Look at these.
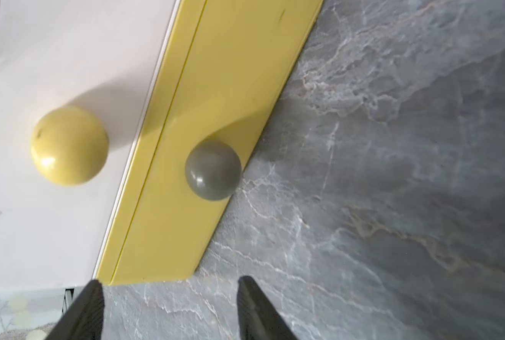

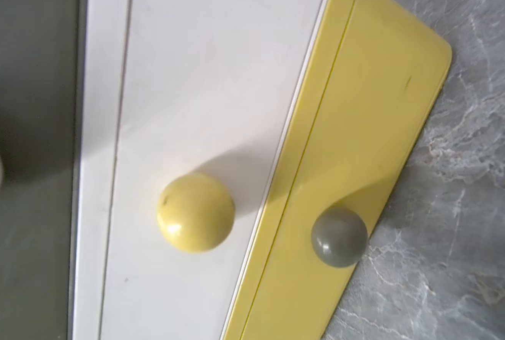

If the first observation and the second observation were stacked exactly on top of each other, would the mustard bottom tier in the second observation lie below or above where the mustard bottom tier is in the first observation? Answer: below
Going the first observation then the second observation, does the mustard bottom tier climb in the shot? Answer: no
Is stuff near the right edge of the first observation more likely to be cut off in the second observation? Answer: yes
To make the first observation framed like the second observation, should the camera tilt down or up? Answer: up
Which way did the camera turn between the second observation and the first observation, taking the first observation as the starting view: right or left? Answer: left
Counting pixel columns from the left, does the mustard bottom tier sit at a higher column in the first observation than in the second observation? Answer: no
